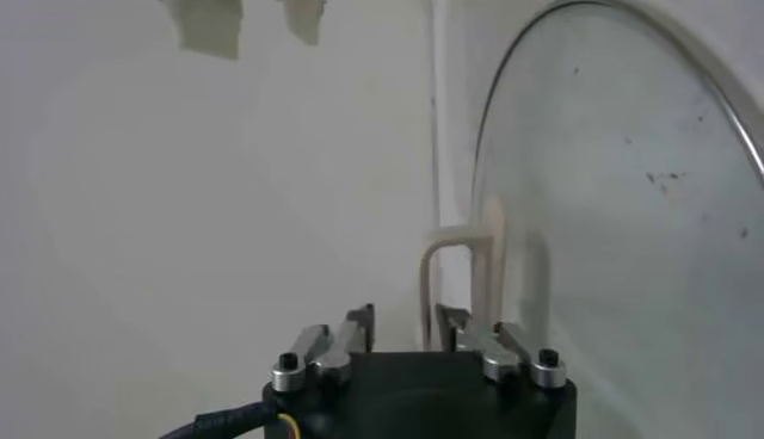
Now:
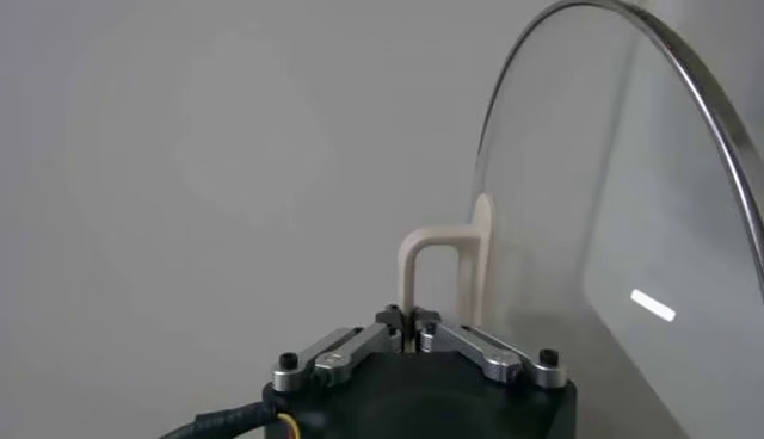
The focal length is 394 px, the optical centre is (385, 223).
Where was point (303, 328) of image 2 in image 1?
[190, 397]
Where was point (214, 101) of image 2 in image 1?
[67, 183]
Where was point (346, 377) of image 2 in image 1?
on the gripper
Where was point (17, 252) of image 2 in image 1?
out of view
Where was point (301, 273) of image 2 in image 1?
[179, 341]
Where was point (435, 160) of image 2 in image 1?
[288, 215]
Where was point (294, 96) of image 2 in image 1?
[144, 170]
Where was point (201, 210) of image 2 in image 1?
[67, 289]
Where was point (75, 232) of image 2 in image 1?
out of view
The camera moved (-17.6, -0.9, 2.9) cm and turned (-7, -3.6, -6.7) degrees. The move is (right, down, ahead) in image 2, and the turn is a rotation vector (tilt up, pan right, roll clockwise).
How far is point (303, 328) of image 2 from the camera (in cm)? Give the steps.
In image 1: (190, 397)
Lens distortion: small
Without the rotation = (190, 397) rotated by (7, 3.6, 6.7) degrees = (212, 318)
Disparity in x = 212 − 303 = -91 px
Pixels from centre = 212 − 385 = -173 px
Depth = (focal length × move right − pixels from centre × move ahead) / disparity = (394 × (-17.6) − (-173) × 2.9) / (-91) = (-6934.4 − (-501.7)) / (-91) = -6432.7 / (-91) = 70.7 cm
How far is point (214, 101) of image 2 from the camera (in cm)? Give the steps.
In image 1: (67, 183)
Lens distortion: small
Without the rotation = (67, 183) rotated by (7, 3.6, 6.7) degrees = (108, 102)
Disparity in x = 108 − 214 = -106 px
Pixels from centre = 108 − 385 = -277 px
Depth = (focal length × move right − pixels from centre × move ahead) / disparity = (394 × (-17.6) − (-277) × 2.9) / (-106) = (-6934.4 − (-803.3)) / (-106) = -6131.1 / (-106) = 57.8 cm
